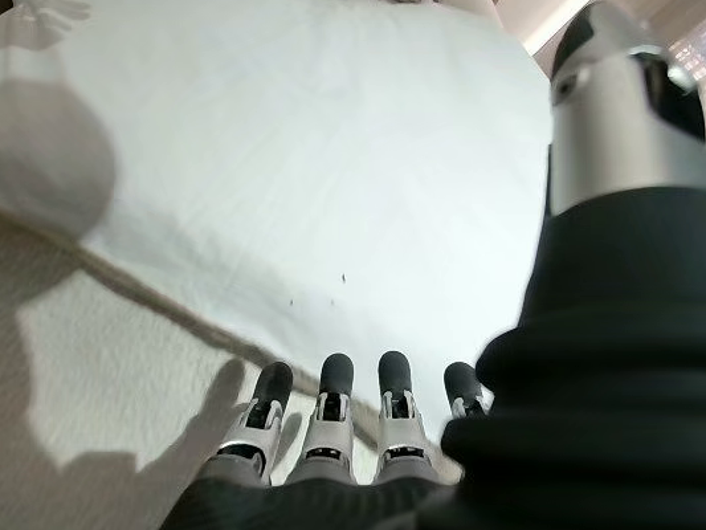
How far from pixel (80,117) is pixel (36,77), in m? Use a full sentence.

As the crow flies, pixel (36,77) to pixel (80,117) is 0.05 meters.

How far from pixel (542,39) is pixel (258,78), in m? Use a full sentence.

As the crow flies, pixel (258,78) to pixel (542,39) is 3.05 meters.

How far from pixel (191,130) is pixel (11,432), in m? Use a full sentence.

As the crow flies, pixel (11,432) to pixel (191,130) is 0.26 meters.

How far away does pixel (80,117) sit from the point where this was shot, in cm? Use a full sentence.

The estimated depth of pixel (80,117) from the camera is 32 centimeters.

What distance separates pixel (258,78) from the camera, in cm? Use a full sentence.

The camera sees pixel (258,78) at a depth of 40 centimeters.

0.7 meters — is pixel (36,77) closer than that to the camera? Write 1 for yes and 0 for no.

1

